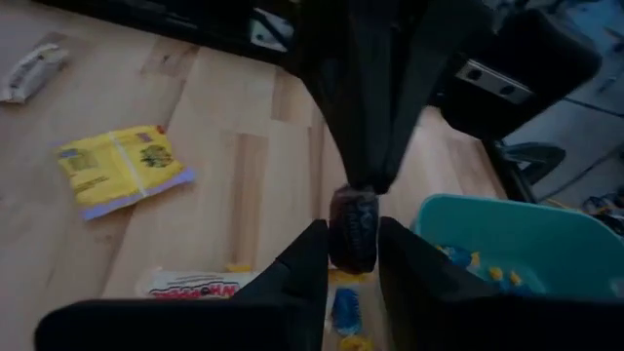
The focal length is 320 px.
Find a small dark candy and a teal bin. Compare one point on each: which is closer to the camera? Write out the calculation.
Small dark candy: pixel (354, 208), depth ≈ 10.1 cm
Teal bin: pixel (544, 242), depth ≈ 28.8 cm
Comparison: 10.1 < 28.8
Closer to the camera: small dark candy
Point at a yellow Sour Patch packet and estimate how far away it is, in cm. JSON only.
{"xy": [120, 165], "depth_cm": 23.9}
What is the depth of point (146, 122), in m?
0.286
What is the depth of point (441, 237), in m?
0.271
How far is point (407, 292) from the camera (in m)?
0.075
